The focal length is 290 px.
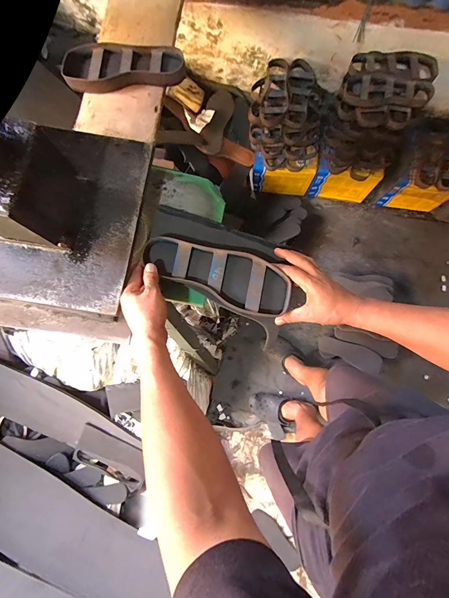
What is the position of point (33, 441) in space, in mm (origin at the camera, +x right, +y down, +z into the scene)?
(-695, 521, 1065)

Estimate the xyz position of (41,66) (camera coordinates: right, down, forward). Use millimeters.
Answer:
(-585, -745, 937)

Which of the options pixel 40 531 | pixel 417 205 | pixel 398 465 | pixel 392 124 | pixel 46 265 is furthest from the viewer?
pixel 417 205

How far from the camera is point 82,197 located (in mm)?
467

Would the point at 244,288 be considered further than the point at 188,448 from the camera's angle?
Yes

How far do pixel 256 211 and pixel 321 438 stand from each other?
0.964m

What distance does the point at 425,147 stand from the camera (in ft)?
3.646

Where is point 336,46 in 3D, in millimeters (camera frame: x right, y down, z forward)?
(347, -781, 905)

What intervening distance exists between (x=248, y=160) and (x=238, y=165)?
0.045 m

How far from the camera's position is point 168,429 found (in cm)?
31.0

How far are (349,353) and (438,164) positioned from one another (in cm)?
80.7

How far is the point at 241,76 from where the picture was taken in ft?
3.448

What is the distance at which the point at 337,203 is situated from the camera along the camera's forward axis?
1341mm

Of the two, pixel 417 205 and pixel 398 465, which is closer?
pixel 398 465

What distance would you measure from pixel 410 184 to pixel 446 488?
3.977 ft

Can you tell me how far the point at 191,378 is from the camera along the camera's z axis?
3.493ft

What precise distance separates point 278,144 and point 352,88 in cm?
27.3

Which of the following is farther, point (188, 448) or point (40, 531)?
point (40, 531)

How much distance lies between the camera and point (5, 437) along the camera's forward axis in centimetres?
103.4

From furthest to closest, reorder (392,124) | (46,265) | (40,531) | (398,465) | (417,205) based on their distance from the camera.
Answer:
(417,205) > (40,531) > (392,124) > (46,265) > (398,465)

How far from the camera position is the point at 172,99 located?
1.047 metres

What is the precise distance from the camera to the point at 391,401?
55.4 cm

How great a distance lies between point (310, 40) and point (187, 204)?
0.800m
